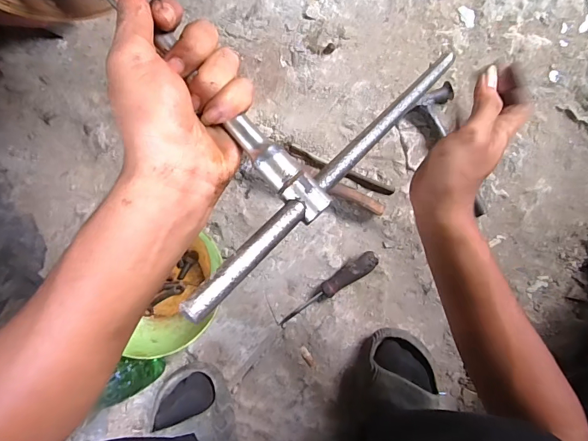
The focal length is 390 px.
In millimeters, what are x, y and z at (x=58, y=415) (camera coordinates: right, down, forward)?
(-157, 131, 270)

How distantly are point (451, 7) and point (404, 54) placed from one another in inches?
4.31

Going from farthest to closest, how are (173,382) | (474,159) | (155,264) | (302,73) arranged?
1. (302,73)
2. (173,382)
3. (474,159)
4. (155,264)

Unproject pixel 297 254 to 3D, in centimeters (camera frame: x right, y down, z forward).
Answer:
(0.7, 5.3, 60.8)

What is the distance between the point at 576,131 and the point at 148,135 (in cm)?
66.7

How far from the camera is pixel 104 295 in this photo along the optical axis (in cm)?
24.4

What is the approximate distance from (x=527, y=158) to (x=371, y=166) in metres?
0.253

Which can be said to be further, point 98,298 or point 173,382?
point 173,382

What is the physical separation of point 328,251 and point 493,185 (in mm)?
282

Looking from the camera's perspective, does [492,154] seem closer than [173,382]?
Yes

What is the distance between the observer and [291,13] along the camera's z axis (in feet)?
2.070

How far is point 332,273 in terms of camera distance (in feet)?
1.988

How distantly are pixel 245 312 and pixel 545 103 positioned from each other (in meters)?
0.583

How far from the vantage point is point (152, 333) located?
583 millimetres

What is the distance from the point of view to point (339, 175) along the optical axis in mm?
257

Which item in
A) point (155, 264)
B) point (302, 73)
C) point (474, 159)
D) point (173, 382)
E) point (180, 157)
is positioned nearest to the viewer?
point (180, 157)

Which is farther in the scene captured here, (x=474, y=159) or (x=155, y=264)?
(x=474, y=159)

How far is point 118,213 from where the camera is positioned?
0.226 metres

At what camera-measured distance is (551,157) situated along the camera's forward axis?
0.605 meters

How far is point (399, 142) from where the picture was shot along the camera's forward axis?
612mm

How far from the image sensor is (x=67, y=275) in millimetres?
240

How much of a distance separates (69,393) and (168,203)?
0.149 metres

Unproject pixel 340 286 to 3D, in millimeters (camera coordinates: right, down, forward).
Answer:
(71, 100, 585)
